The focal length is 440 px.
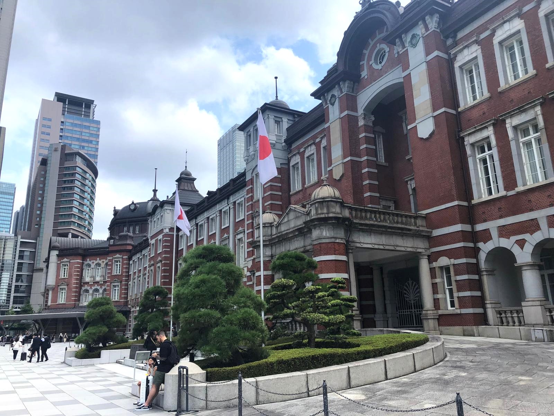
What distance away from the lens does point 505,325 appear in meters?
17.0

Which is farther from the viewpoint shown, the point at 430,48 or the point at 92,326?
the point at 92,326

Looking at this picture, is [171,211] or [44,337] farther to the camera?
[171,211]

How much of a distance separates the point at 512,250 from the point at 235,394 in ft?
42.2

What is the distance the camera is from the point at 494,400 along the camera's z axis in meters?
7.53

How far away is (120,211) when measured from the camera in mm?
76688

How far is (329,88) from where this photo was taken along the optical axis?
25.9m

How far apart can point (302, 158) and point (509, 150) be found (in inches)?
577

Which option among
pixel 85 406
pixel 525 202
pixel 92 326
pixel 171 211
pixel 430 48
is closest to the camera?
pixel 85 406

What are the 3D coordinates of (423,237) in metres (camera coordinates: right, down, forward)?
(6.51, 1.33, 19.58)

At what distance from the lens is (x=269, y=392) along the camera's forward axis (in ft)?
29.4

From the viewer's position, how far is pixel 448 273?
19.0 meters

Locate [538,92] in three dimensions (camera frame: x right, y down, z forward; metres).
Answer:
(9.92, -4.39, 16.73)

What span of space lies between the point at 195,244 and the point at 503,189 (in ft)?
113

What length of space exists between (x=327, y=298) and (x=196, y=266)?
3.89 m

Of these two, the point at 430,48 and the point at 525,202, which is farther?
the point at 430,48

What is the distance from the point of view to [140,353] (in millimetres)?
15430

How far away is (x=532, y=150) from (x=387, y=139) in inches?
366

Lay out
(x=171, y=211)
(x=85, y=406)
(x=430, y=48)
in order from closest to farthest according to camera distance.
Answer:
(x=85, y=406) → (x=430, y=48) → (x=171, y=211)

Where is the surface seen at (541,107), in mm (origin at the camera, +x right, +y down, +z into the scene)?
(9919, -3743, 16531)

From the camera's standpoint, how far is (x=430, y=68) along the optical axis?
798 inches

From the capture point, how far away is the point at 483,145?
1902 centimetres

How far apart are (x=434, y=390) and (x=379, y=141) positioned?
728 inches
